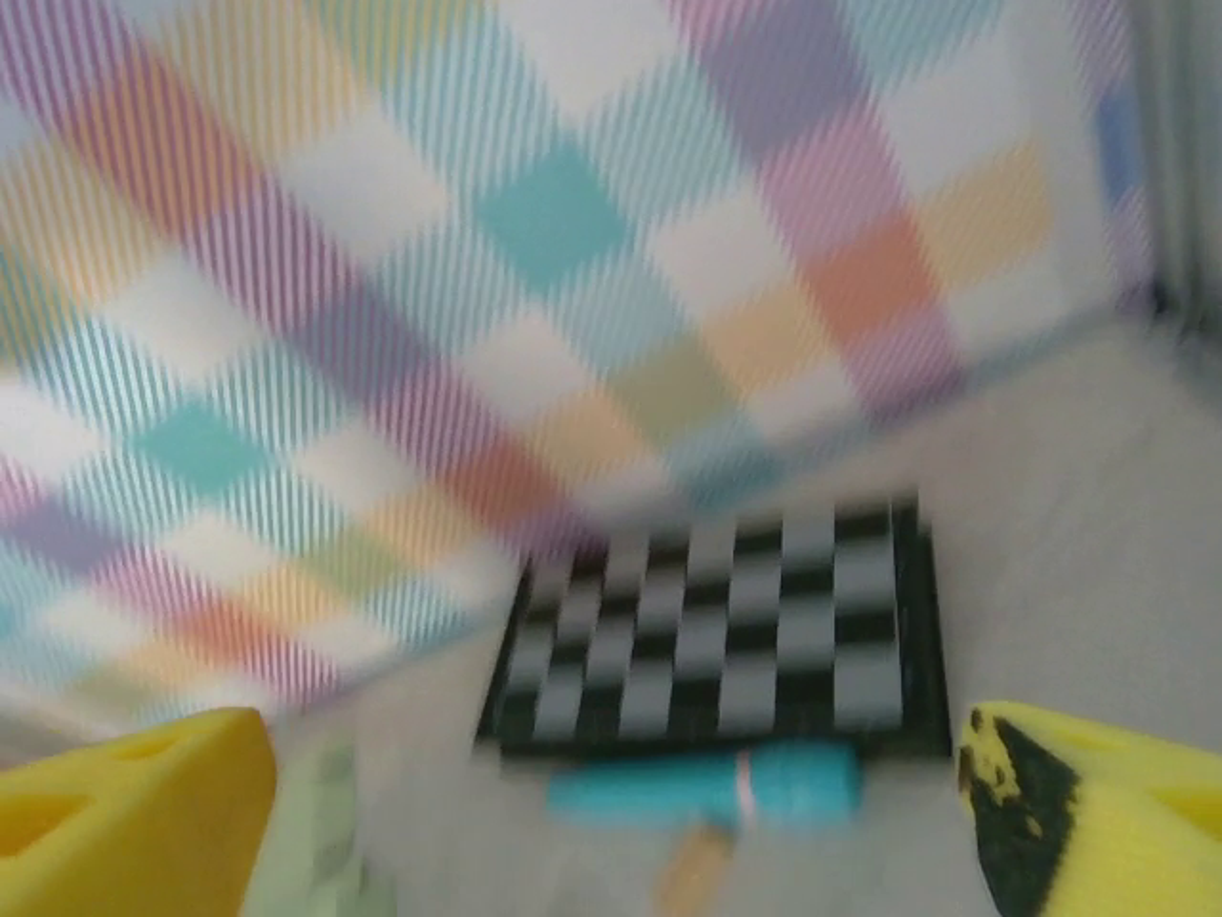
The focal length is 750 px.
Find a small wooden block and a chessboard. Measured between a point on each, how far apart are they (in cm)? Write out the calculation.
Small wooden block: at (690, 883), depth ~ 48.6 cm
Chessboard: at (722, 631), depth ~ 54.6 cm
Gap in the image plane ~ 15.5 cm
Depth gap = 54.6 - 48.6 = 6.0 cm
Straight-line distance = sqrt(gap in the image plane**2 + depth gap**2) = sqrt(15.5**2 + 6.0**2) = 16.6 cm
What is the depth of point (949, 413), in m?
0.61
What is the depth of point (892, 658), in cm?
46.8
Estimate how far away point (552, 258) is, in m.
0.53
